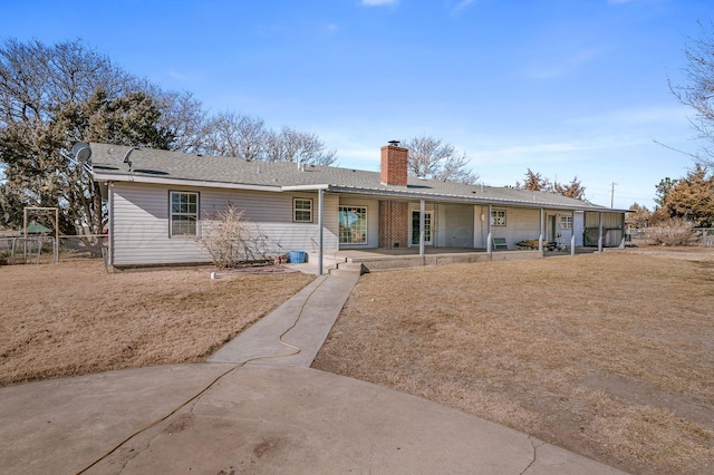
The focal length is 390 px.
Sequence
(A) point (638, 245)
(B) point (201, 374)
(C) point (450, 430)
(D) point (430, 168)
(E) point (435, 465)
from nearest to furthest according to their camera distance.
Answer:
(E) point (435, 465) → (C) point (450, 430) → (B) point (201, 374) → (A) point (638, 245) → (D) point (430, 168)

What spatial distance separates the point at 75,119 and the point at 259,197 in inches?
525

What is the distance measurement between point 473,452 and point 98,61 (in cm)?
2863

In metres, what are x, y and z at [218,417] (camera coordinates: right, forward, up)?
(-1.17, 3.29, -1.52)

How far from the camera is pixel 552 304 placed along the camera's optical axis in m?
8.02

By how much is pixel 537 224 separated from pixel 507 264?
855 centimetres

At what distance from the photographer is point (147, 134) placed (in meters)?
21.5

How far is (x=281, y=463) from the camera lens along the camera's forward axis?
2625mm

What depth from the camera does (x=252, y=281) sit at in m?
10.5

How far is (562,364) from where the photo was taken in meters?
4.66

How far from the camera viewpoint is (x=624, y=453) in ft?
9.18

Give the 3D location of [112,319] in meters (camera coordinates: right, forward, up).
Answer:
(-4.10, 6.54, -1.37)

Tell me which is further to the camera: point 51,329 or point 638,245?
point 638,245

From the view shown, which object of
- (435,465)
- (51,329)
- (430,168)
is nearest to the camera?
(435,465)

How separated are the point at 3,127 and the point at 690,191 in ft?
165

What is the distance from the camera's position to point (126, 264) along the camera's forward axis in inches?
469

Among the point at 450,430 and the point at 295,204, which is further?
the point at 295,204

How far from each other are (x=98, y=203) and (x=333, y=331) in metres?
18.9

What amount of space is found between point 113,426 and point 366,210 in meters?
14.2

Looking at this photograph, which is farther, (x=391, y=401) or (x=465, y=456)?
(x=391, y=401)

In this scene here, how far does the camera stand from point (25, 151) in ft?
62.4

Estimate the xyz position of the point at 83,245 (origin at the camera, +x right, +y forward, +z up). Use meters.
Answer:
(-12.48, 17.77, -0.38)

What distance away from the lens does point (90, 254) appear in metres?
18.0
